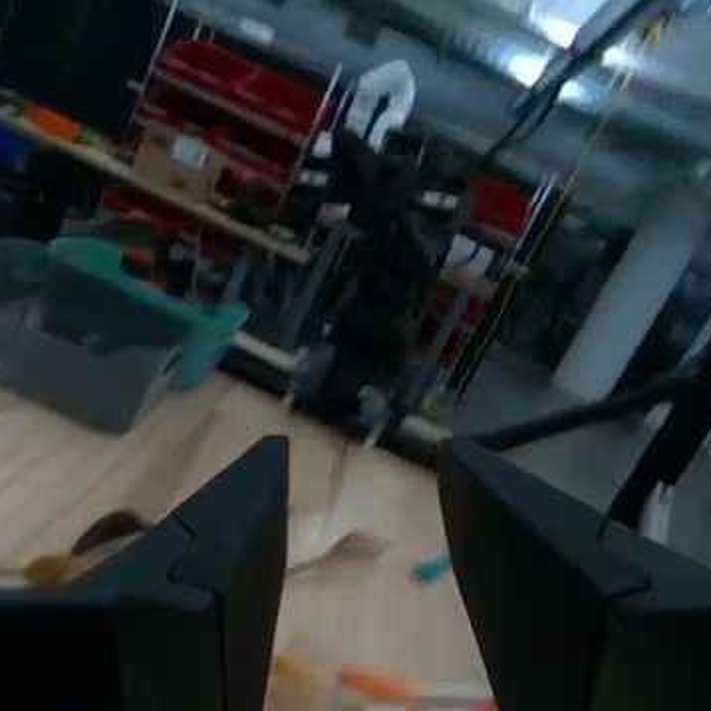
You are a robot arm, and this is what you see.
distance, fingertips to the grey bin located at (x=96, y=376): 0.42 metres
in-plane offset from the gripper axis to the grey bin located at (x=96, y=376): 0.18 metres left and 0.12 metres down
